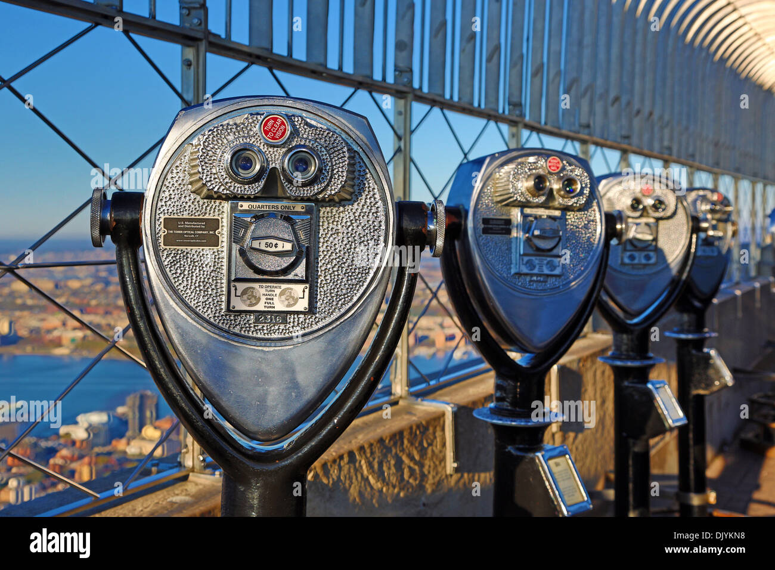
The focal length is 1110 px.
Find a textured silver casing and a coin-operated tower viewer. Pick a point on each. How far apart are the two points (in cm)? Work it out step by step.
Textured silver casing: pixel (198, 276), depth ≈ 134.5 cm
Coin-operated tower viewer: pixel (265, 283), depth ≈ 134.3 cm
Offset in the image plane ≈ 8.3 cm
Depth offset = 134.5 − 134.3 = 0.2 cm
Total distance = √(offset in the image plane² + depth offset²) = √(8.3² + 0.2²) = 8.3 cm
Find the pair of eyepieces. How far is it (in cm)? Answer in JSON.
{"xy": [257, 163], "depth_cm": 134.8}
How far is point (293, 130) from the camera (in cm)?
137.2
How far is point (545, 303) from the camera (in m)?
1.75
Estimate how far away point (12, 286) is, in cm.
173.0
